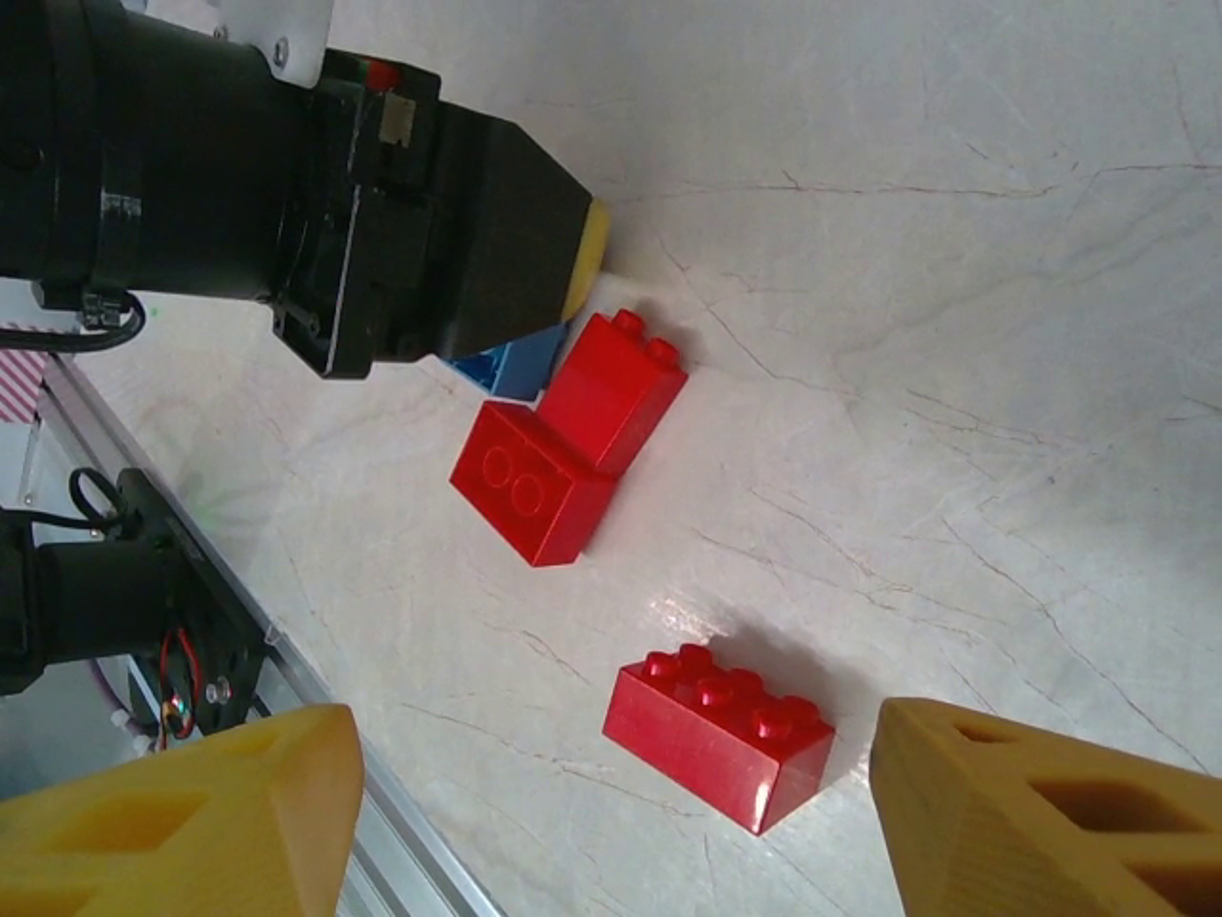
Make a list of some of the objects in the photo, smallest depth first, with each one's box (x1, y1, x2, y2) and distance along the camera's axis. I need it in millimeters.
- red toy brick: [603, 644, 834, 835], 169 mm
- red toy brick: [538, 309, 687, 478], 219 mm
- red toy brick: [451, 401, 617, 567], 230 mm

